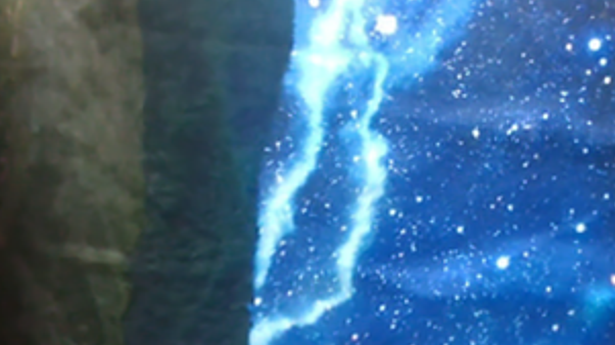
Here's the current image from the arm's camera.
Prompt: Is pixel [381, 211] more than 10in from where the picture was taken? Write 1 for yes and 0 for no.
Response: 1

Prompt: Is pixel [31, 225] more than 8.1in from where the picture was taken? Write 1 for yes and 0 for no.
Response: 1

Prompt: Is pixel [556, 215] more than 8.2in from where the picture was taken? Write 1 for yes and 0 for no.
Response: 1

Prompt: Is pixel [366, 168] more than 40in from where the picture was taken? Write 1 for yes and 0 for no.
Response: 0

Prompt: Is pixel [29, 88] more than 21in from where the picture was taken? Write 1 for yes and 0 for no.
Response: 0

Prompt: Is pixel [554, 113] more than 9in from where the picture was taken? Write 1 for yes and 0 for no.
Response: 1

